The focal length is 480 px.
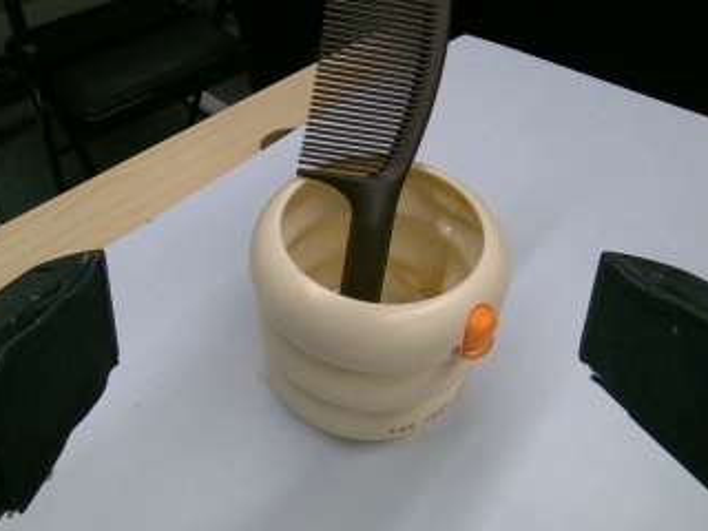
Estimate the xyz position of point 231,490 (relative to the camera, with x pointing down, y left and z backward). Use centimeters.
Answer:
(10.2, 5.6, -21.2)

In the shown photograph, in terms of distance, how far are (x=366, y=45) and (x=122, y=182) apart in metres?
0.271

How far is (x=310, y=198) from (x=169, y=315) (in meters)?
0.122

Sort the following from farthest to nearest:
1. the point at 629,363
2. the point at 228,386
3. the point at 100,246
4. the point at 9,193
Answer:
1. the point at 9,193
2. the point at 100,246
3. the point at 228,386
4. the point at 629,363

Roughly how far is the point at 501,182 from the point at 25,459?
0.349 m

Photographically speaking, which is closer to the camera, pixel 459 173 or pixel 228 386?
pixel 228 386

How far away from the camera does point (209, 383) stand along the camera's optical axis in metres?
0.245

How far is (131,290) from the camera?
281 millimetres

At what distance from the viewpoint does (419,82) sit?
187 mm

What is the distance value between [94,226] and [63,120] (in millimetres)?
657

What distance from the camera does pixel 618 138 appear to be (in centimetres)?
40.9

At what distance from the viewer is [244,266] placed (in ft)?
0.977

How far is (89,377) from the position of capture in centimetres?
7.9

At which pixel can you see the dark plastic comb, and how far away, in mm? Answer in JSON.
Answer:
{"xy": [379, 133], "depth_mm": 194}

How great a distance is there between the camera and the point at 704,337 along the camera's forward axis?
7.2 centimetres

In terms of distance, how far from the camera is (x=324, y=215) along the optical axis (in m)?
0.225

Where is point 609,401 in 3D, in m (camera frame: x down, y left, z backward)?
(0.069, -0.129, -0.254)

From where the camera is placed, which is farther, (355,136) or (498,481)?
(498,481)
